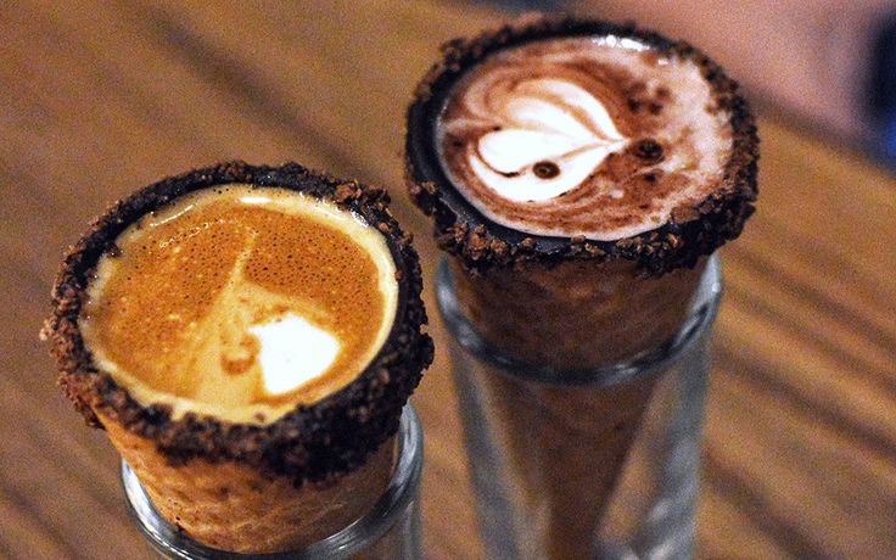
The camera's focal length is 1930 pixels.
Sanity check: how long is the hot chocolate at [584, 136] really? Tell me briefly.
Maybe 5.0 centimeters.
